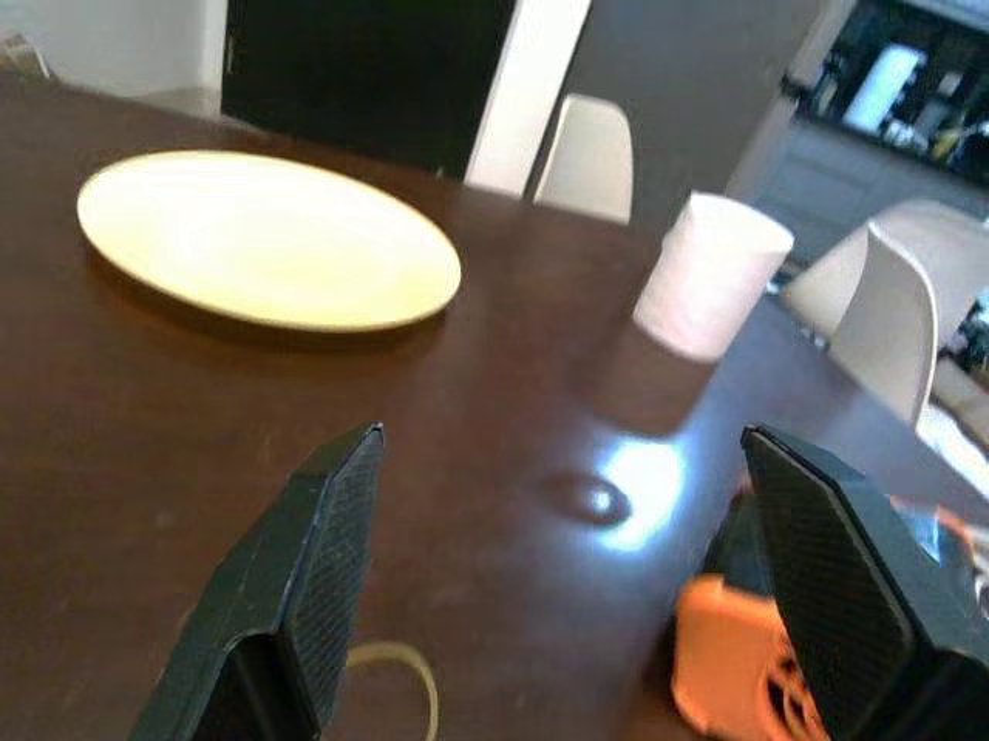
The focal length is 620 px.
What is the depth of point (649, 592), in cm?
24.6
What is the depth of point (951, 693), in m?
0.062
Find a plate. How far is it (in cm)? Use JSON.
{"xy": [197, 246], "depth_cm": 35.4}
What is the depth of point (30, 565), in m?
0.179
